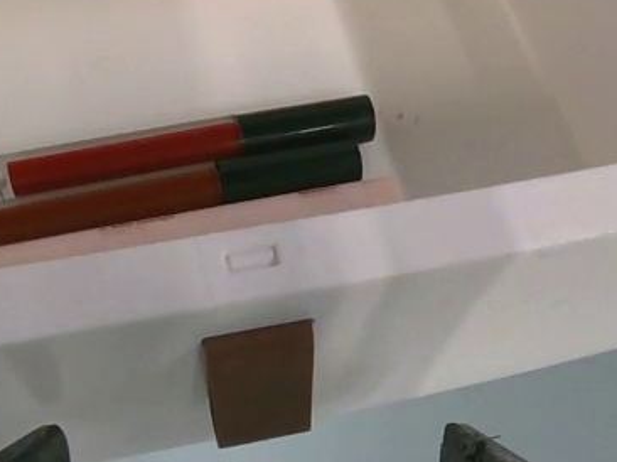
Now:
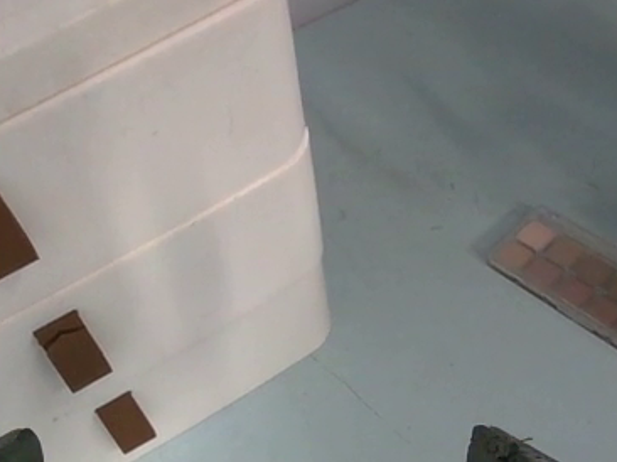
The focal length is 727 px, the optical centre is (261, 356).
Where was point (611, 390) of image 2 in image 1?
out of view
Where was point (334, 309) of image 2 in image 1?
hidden
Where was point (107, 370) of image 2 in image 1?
hidden
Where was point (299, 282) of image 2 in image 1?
hidden
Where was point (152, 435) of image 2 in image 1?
hidden
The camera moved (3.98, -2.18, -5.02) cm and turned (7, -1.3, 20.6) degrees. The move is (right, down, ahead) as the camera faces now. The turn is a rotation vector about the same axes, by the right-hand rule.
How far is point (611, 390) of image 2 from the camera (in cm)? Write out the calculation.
Match in image 1: out of view, so can't triangulate
Depth ≈ 39.1 cm
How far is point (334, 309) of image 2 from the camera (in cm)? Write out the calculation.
Match in image 1: hidden, so can't triangulate
Depth ≈ 44.8 cm
